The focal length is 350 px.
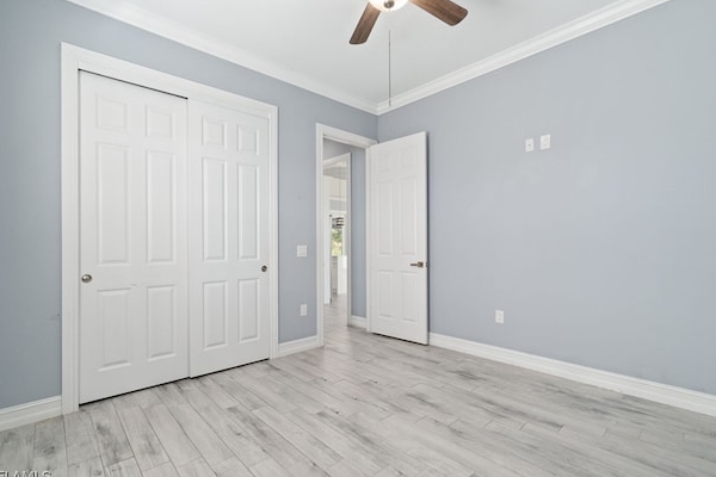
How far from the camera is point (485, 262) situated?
3536 mm

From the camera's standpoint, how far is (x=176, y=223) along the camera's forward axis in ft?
9.37

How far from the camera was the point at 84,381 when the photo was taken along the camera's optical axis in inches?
94.6

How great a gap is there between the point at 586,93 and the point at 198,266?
11.7 feet

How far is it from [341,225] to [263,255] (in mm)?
5820

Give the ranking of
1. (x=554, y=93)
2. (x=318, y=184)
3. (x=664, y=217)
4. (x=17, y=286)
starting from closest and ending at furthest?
(x=17, y=286) → (x=664, y=217) → (x=554, y=93) → (x=318, y=184)

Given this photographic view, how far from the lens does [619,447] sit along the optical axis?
6.49 ft

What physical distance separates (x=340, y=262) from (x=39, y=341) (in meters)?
6.26

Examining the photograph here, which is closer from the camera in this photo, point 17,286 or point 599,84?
point 17,286

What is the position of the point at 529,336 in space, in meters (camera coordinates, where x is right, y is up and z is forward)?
(1.56, -0.90, 3.21)

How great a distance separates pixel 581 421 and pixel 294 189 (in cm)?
305

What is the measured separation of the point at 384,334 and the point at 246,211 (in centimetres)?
227

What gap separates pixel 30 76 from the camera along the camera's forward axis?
221 centimetres

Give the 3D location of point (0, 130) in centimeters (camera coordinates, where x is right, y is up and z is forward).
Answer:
(-223, 67, 211)

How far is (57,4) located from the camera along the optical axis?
2313 mm

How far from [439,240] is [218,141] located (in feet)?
8.19

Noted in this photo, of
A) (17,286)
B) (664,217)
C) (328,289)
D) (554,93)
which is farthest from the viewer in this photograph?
(328,289)

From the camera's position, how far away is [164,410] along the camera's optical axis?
7.74 ft

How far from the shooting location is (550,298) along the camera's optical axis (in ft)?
10.1

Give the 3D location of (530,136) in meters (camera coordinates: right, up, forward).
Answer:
(1.59, 0.94, 3.22)

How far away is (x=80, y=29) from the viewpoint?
7.88ft

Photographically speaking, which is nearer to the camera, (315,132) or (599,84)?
(599,84)

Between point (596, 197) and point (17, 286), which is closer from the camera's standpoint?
point (17, 286)
